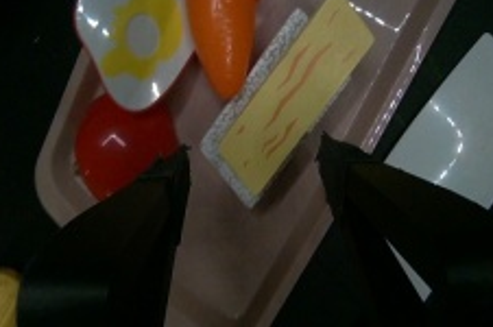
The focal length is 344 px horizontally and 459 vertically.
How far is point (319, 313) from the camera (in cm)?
19.4
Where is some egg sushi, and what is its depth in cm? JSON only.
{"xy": [288, 96], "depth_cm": 14.8}
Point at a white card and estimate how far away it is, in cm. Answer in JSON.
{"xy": [472, 112], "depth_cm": 17.8}
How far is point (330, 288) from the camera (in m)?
0.192
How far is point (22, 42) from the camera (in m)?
0.198
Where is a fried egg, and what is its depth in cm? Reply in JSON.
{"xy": [138, 22], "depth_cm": 16.0}
